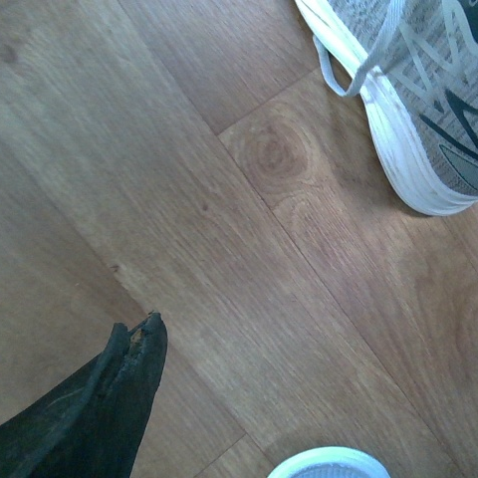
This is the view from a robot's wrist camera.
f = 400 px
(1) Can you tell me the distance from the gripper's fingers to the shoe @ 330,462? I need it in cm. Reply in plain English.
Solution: That's about 20.4 cm.
